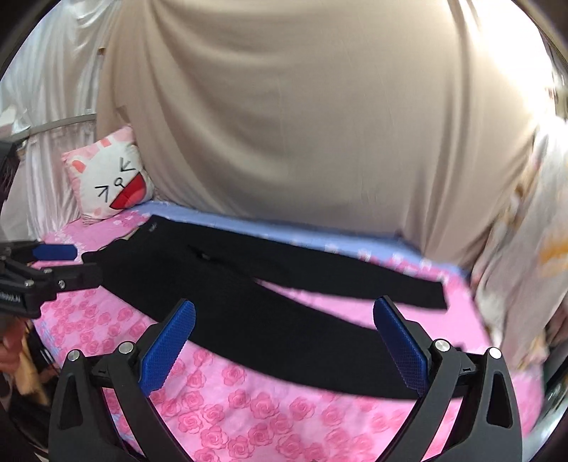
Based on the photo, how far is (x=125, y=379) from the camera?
4.6 centimetres

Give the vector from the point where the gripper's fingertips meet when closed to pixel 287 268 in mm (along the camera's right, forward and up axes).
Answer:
(7, 332, -26)

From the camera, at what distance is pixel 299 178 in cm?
52.1

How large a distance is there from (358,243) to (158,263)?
1.683ft

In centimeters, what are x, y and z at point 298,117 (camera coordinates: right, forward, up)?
(3.4, 43.9, 27.4)

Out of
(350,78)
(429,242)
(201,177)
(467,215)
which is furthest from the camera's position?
(201,177)

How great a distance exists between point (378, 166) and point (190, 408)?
1.881 feet

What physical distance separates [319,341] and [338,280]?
163 millimetres

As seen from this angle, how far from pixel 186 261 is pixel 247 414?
13.40 inches

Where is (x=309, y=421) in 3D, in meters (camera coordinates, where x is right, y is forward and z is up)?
(0.031, 0.193, -0.217)

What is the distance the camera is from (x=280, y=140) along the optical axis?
0.478m

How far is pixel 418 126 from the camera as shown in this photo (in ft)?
1.238

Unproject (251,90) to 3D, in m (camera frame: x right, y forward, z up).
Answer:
(-0.076, 0.427, 0.351)

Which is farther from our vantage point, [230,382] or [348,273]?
[348,273]

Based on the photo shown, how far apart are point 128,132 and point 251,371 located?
3.244 ft

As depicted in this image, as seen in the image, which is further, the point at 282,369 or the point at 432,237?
the point at 432,237

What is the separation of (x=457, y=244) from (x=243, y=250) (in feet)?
1.910

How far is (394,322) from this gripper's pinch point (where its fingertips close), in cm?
6.6

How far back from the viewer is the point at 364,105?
389 millimetres

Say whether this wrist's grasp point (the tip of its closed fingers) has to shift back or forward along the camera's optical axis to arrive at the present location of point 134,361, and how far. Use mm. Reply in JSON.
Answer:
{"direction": "back", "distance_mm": 71}

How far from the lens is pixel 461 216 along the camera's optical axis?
1.414 ft

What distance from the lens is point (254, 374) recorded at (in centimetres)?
25.3

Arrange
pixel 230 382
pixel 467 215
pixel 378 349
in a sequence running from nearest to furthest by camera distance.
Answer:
pixel 230 382 < pixel 378 349 < pixel 467 215

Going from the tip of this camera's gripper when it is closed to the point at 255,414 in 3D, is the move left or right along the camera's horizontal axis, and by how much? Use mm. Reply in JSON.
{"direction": "left", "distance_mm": 34}

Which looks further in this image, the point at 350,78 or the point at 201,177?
the point at 201,177

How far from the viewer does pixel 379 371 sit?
0.250 m

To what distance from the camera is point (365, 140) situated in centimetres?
43.1
